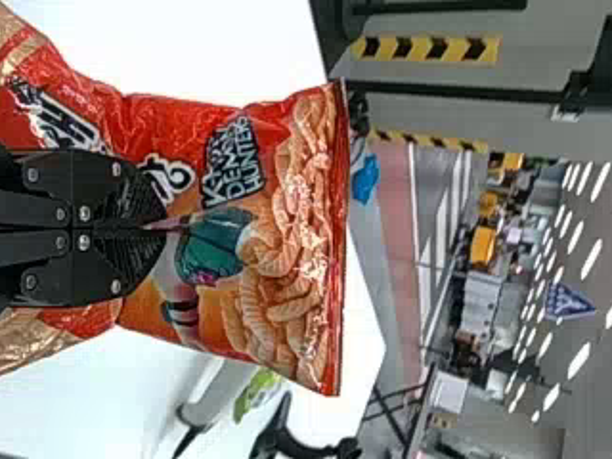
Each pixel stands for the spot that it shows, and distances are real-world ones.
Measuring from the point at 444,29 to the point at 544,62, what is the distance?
547 mm

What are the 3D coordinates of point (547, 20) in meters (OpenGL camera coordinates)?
(1.259, 1.093, -2.165)

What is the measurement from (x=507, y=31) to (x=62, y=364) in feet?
8.34

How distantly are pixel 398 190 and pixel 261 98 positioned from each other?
3532 millimetres

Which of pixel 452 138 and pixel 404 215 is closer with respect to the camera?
pixel 452 138

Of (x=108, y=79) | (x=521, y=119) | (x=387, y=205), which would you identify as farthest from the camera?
(x=387, y=205)

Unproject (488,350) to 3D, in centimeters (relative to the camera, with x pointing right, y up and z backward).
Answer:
(323.9, -216.2, -741.6)

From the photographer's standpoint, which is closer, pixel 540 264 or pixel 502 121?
pixel 502 121

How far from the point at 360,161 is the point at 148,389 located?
8.434 ft

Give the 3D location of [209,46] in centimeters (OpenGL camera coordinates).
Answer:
(-9.9, 18.8, -42.1)

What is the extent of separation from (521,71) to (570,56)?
219mm

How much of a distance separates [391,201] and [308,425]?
118.98 inches

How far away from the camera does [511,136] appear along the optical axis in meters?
2.42

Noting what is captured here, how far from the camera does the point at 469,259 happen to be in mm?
7442

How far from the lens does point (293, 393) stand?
946 mm

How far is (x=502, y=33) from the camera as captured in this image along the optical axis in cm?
220.1

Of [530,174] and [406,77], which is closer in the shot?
[406,77]

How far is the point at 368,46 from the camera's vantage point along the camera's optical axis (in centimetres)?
243.2

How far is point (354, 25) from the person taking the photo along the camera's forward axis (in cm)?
237.3

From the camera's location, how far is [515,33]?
218.3cm

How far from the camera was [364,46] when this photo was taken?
244.2 cm

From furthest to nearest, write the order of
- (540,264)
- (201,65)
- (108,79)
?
(540,264) → (201,65) → (108,79)

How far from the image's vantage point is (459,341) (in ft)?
24.88
